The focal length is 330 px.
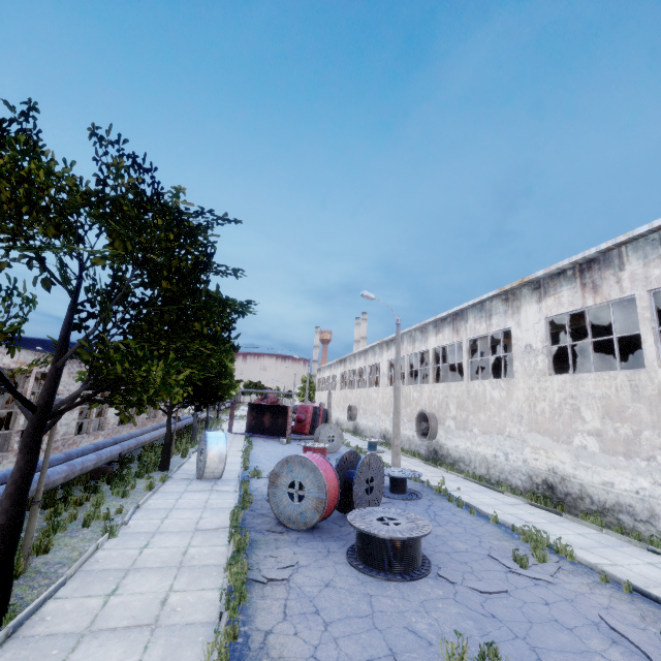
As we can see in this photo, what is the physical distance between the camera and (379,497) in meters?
11.6

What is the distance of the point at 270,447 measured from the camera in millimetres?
25312

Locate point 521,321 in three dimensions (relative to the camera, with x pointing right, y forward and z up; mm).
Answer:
(9414, 16328, 434)

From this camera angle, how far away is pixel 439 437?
72.8ft

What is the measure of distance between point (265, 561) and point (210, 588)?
1520mm

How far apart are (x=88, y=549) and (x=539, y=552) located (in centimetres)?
1127

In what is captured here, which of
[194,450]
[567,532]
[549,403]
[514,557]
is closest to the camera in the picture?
[514,557]

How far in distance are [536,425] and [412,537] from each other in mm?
10461

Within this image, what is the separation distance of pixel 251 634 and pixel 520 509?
11942 millimetres

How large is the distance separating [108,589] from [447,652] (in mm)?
6149

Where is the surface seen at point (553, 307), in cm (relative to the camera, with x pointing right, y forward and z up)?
(985, 1463, 103)

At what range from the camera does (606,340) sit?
21656mm

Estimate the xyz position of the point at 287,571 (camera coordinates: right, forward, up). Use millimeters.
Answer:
(-954, 7359, -5370)

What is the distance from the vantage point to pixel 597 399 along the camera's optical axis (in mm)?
12336

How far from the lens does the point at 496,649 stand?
5.13 m

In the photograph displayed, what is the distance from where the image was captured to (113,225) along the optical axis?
539cm

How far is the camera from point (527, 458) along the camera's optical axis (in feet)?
49.6

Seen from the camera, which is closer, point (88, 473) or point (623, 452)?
point (623, 452)

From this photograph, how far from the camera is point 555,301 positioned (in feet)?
47.8

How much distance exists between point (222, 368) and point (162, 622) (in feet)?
40.4

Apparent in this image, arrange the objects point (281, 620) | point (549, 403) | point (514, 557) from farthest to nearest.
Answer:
point (549, 403)
point (514, 557)
point (281, 620)

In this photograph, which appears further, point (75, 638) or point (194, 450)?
point (194, 450)
